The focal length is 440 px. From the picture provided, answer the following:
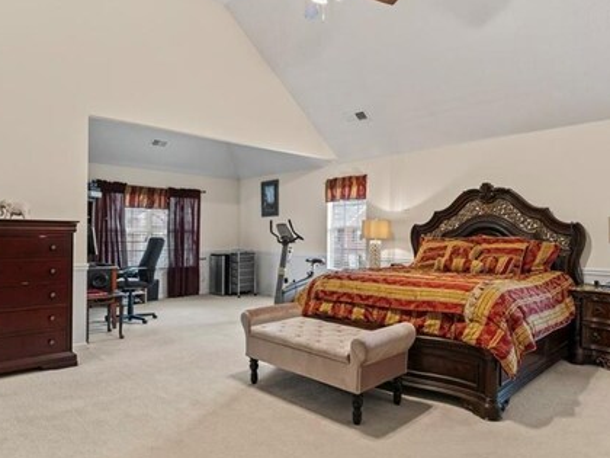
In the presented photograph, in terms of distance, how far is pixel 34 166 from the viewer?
4.47m

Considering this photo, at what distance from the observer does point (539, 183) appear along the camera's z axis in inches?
188

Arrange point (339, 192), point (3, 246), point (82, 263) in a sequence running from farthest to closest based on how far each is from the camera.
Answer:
point (339, 192) → point (82, 263) → point (3, 246)

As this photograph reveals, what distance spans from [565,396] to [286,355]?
82.9 inches

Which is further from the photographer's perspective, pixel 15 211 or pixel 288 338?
pixel 15 211

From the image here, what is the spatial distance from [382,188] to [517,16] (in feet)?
10.4

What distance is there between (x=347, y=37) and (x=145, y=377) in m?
4.03

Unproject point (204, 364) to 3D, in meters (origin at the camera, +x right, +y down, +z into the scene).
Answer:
(-0.91, 1.24, 4.16)

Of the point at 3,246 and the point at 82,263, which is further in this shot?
the point at 82,263

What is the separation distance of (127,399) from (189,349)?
52.6 inches

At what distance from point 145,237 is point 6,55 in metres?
4.38

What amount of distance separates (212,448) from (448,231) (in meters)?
3.92

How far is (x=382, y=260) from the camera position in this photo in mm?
6446

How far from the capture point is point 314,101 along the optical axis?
6.25 m

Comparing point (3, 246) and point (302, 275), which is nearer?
point (3, 246)

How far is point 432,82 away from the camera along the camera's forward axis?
4.89 m

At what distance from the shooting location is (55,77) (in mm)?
4521

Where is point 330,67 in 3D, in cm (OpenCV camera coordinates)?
(34, -205, 552)

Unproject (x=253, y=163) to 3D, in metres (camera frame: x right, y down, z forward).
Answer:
(-0.96, -1.27, 8.61)

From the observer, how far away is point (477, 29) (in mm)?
4036

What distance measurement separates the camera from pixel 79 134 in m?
4.68

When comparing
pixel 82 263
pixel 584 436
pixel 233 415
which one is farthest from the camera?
pixel 82 263

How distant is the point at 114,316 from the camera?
5848 millimetres
